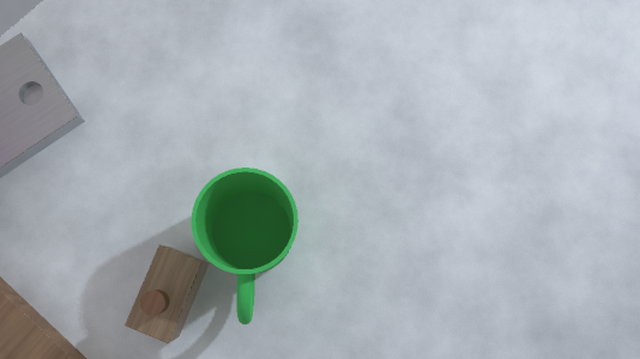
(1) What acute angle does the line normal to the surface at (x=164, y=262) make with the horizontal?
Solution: 90 degrees.
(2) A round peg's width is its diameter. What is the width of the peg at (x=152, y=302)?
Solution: 2 centimeters.
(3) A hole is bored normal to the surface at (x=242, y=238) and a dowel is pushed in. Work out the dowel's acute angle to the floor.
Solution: 90 degrees.
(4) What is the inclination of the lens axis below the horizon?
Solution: 79 degrees.
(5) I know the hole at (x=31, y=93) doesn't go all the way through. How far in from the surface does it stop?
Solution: 1 centimeter.
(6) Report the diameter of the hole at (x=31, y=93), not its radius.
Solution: 2 centimeters.
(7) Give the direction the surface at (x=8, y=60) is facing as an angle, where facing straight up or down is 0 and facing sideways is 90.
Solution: 0 degrees.
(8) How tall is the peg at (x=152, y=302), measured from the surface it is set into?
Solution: 2 centimeters.
